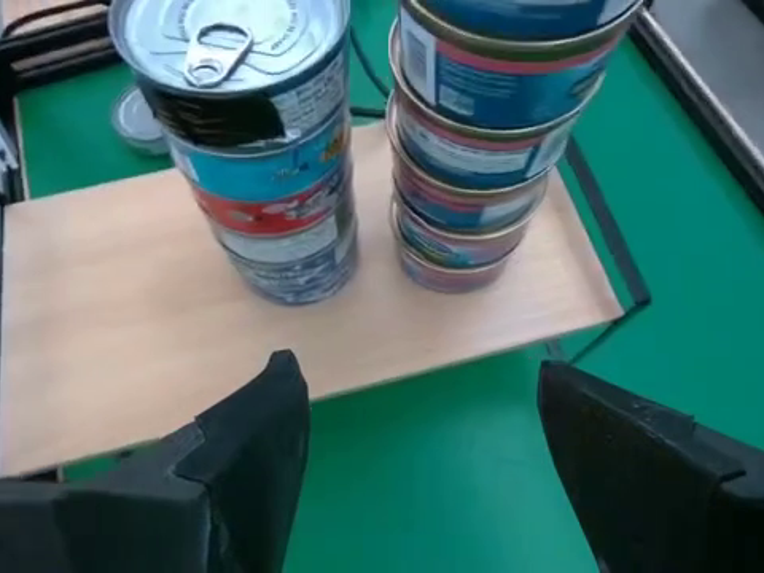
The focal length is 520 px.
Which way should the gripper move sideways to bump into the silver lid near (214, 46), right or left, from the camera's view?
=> left
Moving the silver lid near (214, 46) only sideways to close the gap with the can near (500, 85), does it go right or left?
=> right
